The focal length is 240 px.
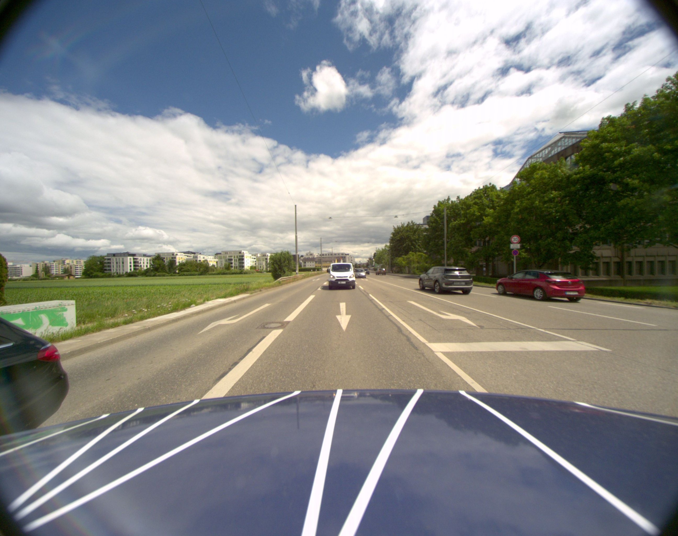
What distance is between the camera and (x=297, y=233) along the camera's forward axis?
34.6m

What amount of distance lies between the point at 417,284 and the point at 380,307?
1455cm

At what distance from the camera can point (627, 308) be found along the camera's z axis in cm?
958

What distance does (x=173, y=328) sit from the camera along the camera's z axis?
688cm

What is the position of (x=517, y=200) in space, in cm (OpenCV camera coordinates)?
(1793, -708, 2416)

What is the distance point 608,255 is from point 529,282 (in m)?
28.5

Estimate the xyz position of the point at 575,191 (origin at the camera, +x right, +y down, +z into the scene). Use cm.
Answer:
(1765, -593, 1790)

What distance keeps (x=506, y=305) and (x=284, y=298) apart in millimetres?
10649

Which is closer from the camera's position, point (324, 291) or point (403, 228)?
point (324, 291)

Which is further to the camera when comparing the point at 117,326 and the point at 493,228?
the point at 493,228

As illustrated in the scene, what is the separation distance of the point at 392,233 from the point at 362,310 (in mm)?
61760

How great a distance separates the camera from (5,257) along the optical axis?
1681 cm

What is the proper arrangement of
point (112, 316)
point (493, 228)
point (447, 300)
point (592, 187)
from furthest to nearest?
point (493, 228) → point (592, 187) → point (112, 316) → point (447, 300)

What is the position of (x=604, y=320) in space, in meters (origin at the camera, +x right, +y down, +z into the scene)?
(7.98, 1.51, 7.20)

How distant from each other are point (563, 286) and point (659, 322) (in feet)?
9.22

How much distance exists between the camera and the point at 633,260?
28.3m

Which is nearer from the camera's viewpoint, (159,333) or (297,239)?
(159,333)

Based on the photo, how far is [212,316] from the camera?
8.60 metres

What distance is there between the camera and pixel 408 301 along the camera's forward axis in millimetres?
11301

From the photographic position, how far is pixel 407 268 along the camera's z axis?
63437 millimetres

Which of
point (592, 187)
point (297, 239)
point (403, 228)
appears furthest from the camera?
point (403, 228)

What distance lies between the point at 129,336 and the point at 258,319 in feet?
10.6

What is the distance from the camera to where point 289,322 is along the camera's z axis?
7459mm
